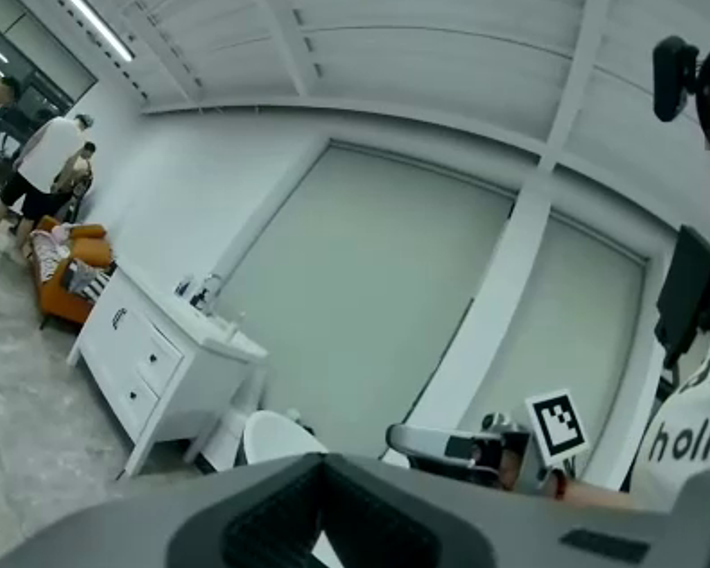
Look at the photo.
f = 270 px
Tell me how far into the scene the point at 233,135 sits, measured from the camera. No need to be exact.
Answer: From the viewpoint of this photo, the point at 233,135 is 248 cm away.
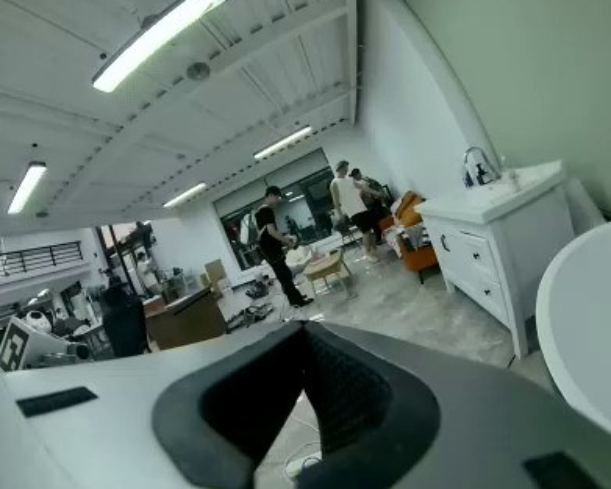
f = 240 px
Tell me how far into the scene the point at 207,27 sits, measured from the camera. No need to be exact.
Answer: From the viewpoint of this photo, the point at 207,27 is 141 cm away.
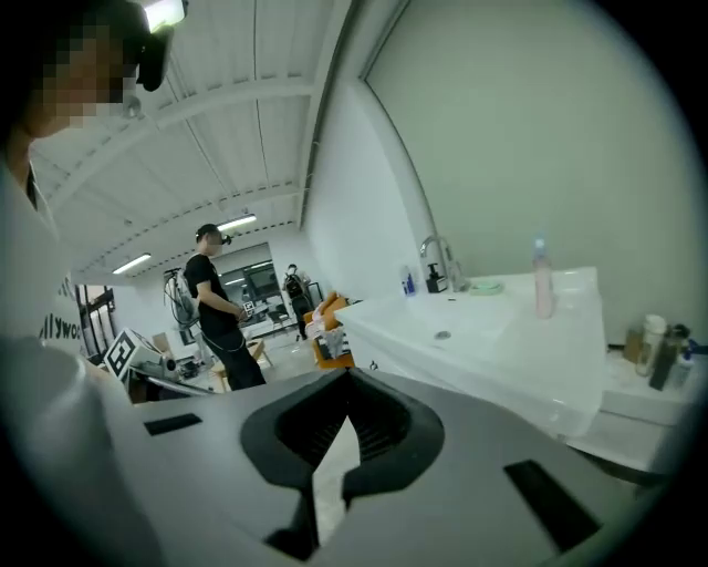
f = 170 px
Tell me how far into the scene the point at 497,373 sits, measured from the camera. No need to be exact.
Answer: From the viewpoint of this photo, the point at 497,373 is 17 cm away.
